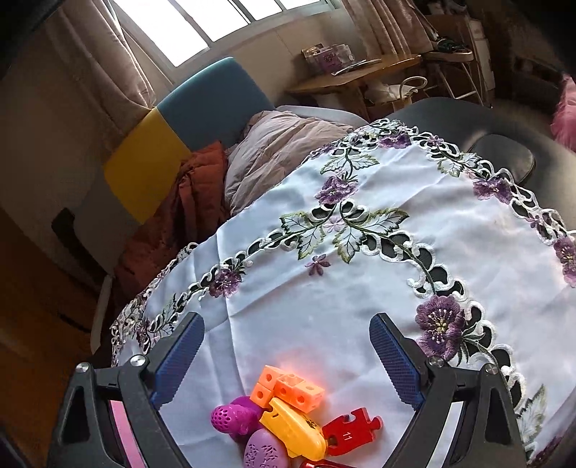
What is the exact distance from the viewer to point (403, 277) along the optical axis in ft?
0.624

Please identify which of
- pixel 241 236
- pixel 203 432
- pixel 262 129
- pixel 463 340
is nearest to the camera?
pixel 463 340

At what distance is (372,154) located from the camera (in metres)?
0.317

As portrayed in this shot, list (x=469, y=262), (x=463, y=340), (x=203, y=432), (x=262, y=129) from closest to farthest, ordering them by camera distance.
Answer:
(x=463, y=340) < (x=469, y=262) < (x=203, y=432) < (x=262, y=129)

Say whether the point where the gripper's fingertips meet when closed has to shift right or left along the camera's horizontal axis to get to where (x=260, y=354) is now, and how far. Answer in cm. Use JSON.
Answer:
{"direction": "left", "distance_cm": 2.9}

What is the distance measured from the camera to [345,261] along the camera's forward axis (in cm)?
23.6

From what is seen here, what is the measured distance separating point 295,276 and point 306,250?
3.7cm

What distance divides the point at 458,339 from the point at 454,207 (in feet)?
0.481

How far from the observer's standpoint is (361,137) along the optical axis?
355 mm

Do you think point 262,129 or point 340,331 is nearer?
point 340,331

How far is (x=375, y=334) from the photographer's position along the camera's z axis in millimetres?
105

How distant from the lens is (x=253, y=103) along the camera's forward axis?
0.729 meters

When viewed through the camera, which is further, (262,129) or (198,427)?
(262,129)

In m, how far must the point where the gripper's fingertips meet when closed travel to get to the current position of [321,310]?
0.097

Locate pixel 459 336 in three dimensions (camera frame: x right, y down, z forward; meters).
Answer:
(0.141, 0.069, 0.130)

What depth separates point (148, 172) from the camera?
728 mm

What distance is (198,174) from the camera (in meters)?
0.574

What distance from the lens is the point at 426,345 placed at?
14.3cm

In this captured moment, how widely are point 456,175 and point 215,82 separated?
0.873 metres

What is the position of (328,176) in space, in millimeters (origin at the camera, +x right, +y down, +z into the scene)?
(66, -121, 337)

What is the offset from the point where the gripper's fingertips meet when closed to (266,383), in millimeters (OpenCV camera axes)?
(-19, 83, 46)

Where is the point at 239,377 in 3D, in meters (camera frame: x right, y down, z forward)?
(-0.052, 0.138, 0.211)

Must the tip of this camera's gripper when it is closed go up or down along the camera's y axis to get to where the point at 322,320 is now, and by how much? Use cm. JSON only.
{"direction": "down", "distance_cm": 3.1}

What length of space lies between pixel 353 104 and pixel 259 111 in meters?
0.376

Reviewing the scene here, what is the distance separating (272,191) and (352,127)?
0.864 ft

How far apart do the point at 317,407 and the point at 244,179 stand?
0.496 meters

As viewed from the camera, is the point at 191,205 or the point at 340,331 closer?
the point at 340,331
